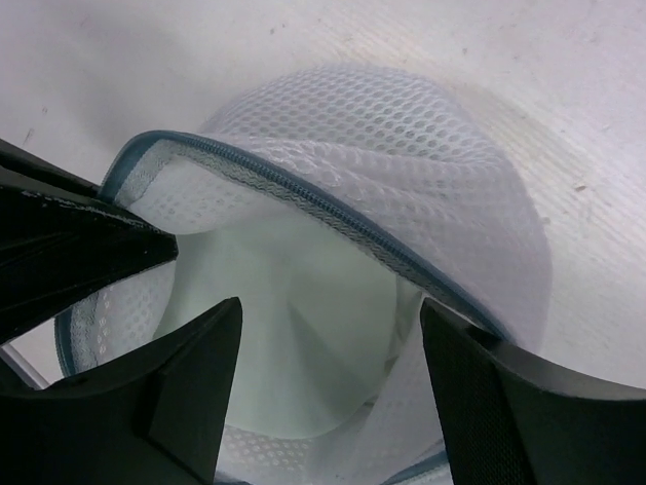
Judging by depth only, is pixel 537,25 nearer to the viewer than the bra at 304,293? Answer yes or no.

Yes.

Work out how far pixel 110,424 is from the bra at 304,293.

Roughly 149 mm.

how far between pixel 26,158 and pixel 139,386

Roughly 98 mm.

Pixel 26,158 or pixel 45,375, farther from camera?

Pixel 45,375.

